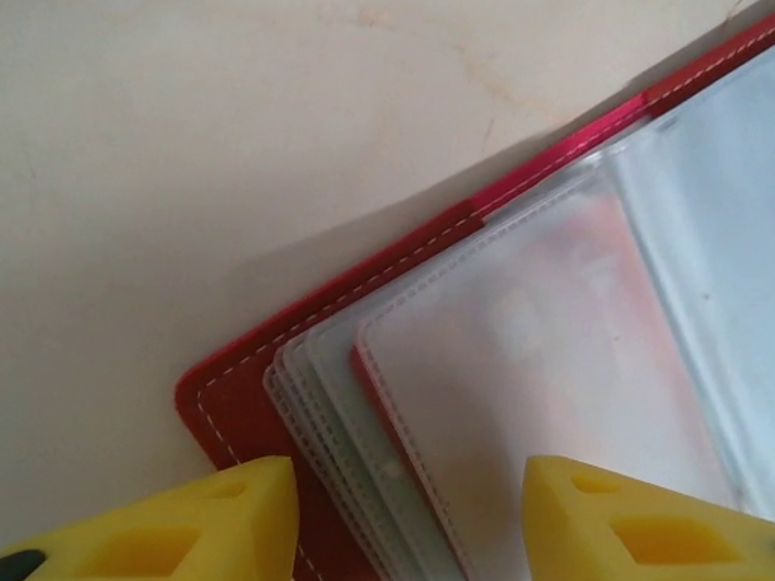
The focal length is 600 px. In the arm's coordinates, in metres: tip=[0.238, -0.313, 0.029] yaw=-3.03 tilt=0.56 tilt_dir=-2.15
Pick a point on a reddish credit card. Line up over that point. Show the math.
Reddish credit card: at (566, 341)
Where the gripper would land: (393, 468)
Error right in the image ~ 0.034 m
Error up in the image ~ 0.019 m
Image right, in the arm's axes = (cos(yaw), sin(yaw)) = (cos(-3.03), sin(-3.03)) = (-0.994, -0.111)
Image up, in the arm's axes = (-sin(yaw), cos(yaw)) = (0.111, -0.994)
Move = error right * image right + error up * image up = 0.034 * (-0.994, -0.111) + 0.019 * (0.111, -0.994) = (-0.032, -0.023) m
Goal = tip + move = (0.238, -0.313) + (-0.032, -0.023) = (0.206, -0.336) m
Distance to move = sqrt((-0.032)**2 + (-0.023)**2) = 0.039 m
Lined up already (within 0.02 m)? 0.039 >= 0.02, so no
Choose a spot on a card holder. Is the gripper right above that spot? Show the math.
Card holder: at (241, 409)
Where the gripper would land: (393, 468)
Error right in the image ~ -0.025 m
Error up in the image ~ 0.012 m
Image right, in the arm's axes = (cos(yaw), sin(yaw)) = (cos(-3.03), sin(-3.03)) = (-0.994, -0.111)
Image up, in the arm's axes = (-sin(yaw), cos(yaw)) = (0.111, -0.994)
Move = error right * image right + error up * image up = -0.025 * (-0.994, -0.111) + 0.012 * (0.111, -0.994) = (0.026, -0.009) m
Goal = tip + move = (0.238, -0.313) + (0.026, -0.009) = (0.264, -0.322) m
Distance to move = sqrt(0.026**2 + (-0.009)**2) = 0.028 m
Lined up (within 0.02 m)? 0.028 >= 0.02, so no
